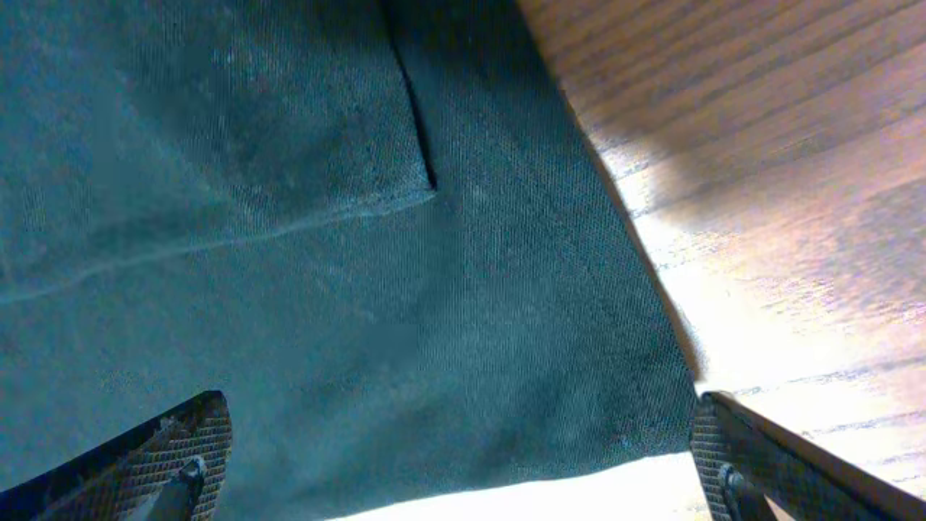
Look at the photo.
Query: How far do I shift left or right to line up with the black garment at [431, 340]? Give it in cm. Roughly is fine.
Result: left by 1
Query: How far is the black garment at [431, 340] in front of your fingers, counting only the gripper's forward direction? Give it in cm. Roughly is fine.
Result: 6
